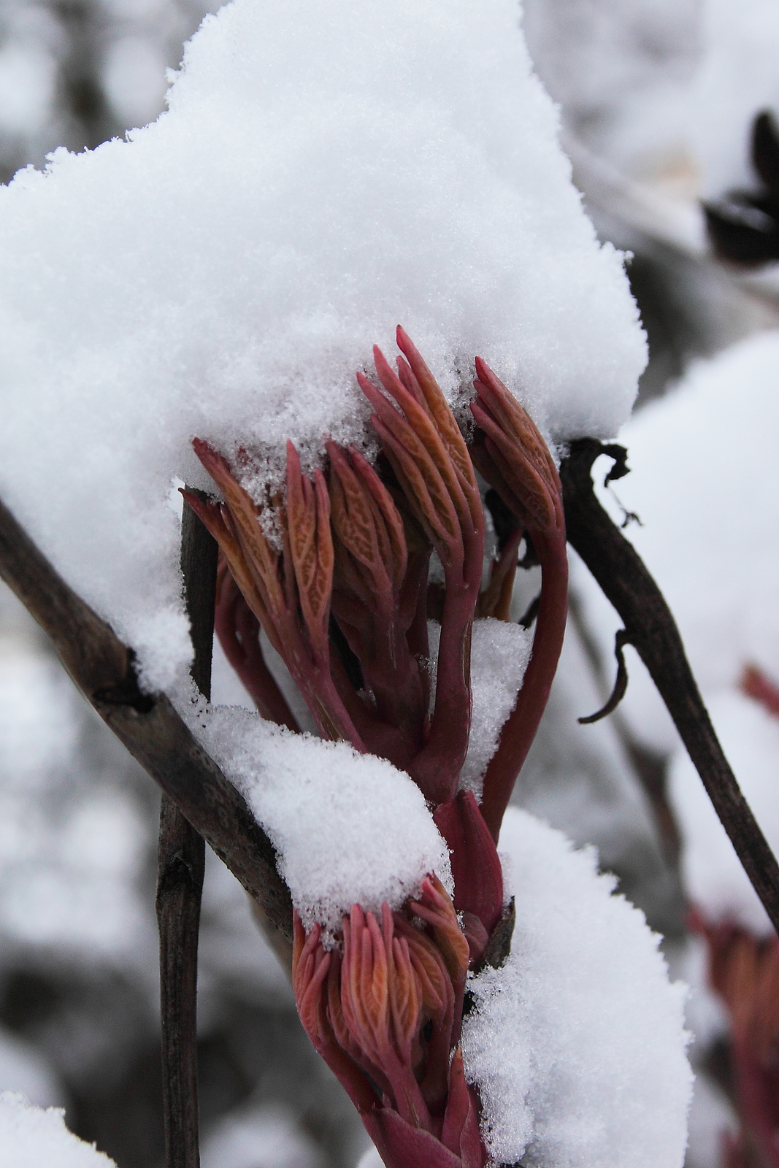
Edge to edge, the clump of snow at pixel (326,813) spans 20 millimetres.
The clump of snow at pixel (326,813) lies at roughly 171 millimetres from the camera.
